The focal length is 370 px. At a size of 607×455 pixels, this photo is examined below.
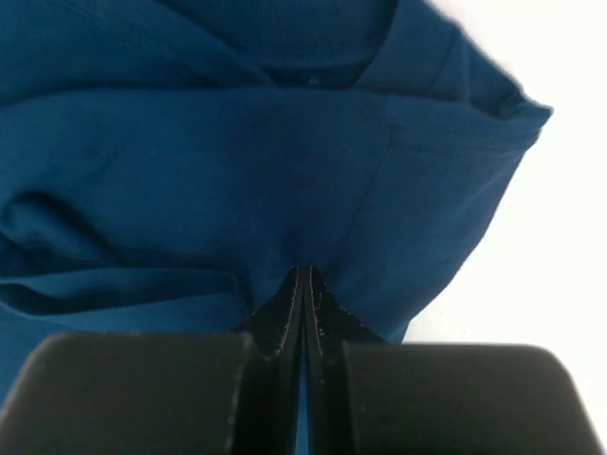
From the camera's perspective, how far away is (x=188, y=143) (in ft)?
0.436

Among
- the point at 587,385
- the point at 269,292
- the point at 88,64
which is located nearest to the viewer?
the point at 88,64

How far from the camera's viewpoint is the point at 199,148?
0.134 m

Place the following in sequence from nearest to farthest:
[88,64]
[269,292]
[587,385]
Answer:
1. [88,64]
2. [269,292]
3. [587,385]

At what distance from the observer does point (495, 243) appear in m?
0.170

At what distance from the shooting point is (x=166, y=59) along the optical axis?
0.126m

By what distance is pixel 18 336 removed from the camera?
16.2 cm

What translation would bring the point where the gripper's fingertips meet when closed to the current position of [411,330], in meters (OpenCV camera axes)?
(0.055, 0.032, 0.038)

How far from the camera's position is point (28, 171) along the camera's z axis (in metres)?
0.132

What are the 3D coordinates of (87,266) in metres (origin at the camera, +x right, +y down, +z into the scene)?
(-0.087, 0.014, 0.148)

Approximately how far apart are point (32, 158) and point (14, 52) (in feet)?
0.114

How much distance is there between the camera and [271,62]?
126mm

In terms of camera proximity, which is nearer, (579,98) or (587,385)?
(579,98)

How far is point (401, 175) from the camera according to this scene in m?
0.138

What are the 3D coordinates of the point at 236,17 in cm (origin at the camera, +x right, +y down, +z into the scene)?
(-2.2, -7.1, 12.1)

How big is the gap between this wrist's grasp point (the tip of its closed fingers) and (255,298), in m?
0.023

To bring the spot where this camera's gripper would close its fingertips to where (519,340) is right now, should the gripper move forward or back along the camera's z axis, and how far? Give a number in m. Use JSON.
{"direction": "forward", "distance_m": 0.041}

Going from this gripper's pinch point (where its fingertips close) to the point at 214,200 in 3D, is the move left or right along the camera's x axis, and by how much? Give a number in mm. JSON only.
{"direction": "left", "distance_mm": 33}

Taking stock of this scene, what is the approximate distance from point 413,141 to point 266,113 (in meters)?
0.053

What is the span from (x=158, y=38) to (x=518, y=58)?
0.132 m

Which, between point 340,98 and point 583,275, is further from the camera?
point 583,275

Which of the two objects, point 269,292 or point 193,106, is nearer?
point 193,106

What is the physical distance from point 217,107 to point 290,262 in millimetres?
65

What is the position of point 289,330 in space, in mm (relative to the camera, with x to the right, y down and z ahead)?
(-3, 22, 82)

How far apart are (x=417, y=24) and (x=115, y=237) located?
13.6cm

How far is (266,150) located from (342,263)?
5.4 centimetres

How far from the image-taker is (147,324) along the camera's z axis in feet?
0.506
